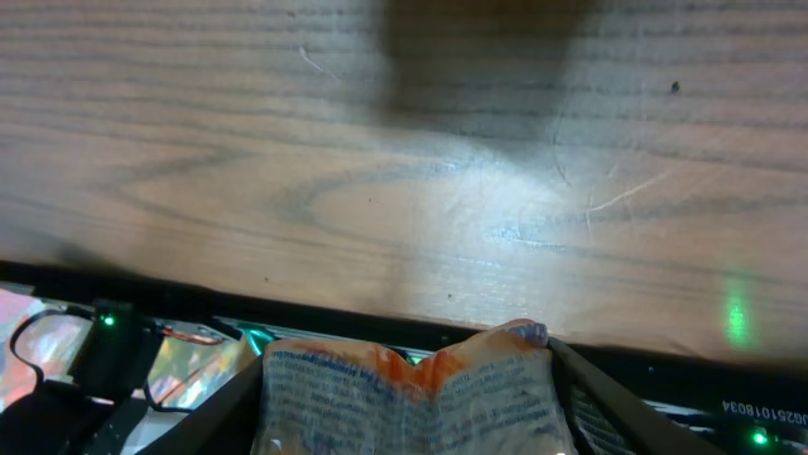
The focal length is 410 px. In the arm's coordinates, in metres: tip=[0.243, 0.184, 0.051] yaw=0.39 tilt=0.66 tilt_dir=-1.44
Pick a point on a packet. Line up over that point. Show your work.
Packet: at (410, 394)
Going straight down, the gripper lands at: (441, 161)
Gap right in the picture ≈ 0.004 m
Gap up in the picture ≈ 0.012 m (measured in the arm's xy plane; from this camera angle, the point appears below the landing spot)
Picture right, in the arm's axes = (cos(yaw), sin(yaw)) = (cos(0.39), sin(0.39)) = (0.925, 0.380)
Picture up, in the arm's axes = (-sin(yaw), cos(yaw)) = (-0.380, 0.925)
Move = gap right × picture right + gap up × picture up = 0.004 × (0.925, 0.380) + 0.012 × (-0.380, 0.925) = (-0.001, 0.013) m
Goal = tip + move = (0.243, 0.184) + (-0.001, 0.013) = (0.242, 0.197) m
Distance to move = √((-0.001)² + 0.013²) = 0.013 m
Already lined up (within 0.02 m)? 0.013 < 0.02, so yes
